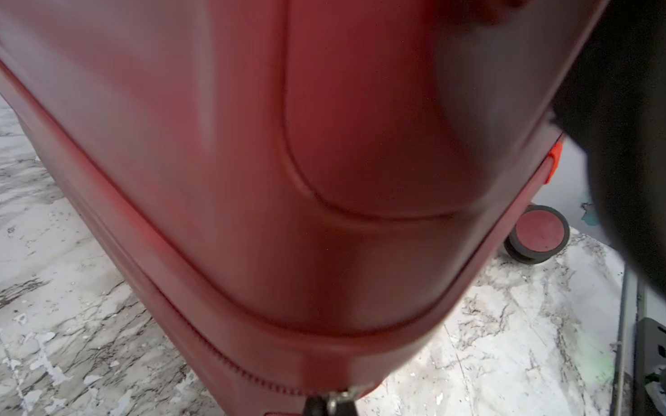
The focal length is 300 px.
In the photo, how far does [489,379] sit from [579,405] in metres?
0.08

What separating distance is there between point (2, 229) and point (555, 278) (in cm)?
56.8

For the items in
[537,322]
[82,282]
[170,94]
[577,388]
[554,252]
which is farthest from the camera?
[554,252]

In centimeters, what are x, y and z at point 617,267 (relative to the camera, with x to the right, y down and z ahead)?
(37.6, 7.5, 41.4)

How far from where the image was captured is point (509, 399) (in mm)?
237

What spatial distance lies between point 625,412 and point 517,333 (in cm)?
9.0

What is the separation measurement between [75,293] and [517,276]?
1.418 ft

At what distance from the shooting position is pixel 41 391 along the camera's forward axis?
173mm

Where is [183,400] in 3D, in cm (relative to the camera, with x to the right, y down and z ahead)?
(-9.7, 11.7, 18.6)

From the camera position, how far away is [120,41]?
0.207 ft

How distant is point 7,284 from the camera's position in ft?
0.71

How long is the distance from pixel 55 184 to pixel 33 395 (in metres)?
0.21

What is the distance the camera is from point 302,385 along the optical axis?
8.6cm

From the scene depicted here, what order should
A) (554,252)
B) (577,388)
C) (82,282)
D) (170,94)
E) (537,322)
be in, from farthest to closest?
(554,252)
(537,322)
(577,388)
(82,282)
(170,94)

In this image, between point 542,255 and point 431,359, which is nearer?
point 431,359

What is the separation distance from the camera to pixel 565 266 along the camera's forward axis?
1.282 feet

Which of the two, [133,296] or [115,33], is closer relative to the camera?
[115,33]

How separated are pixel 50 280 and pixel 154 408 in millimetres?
137

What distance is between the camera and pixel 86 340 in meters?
0.20

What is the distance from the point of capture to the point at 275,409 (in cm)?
9.7

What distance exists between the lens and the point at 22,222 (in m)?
0.26

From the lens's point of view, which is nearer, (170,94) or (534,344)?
(170,94)

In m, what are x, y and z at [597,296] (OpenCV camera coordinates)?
(0.307, 0.097, 0.360)
